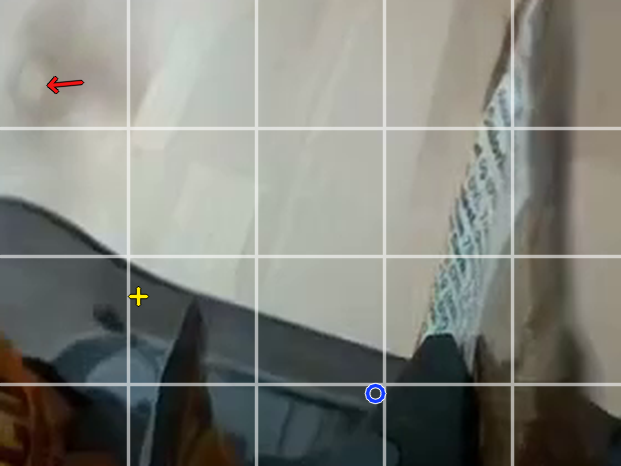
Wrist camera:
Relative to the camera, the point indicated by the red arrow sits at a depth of 24.8 centimeters.
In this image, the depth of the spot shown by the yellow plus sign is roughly 22.5 centimeters.
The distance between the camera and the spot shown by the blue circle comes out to 21.4 centimeters.
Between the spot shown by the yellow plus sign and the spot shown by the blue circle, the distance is 7.8 centimeters.
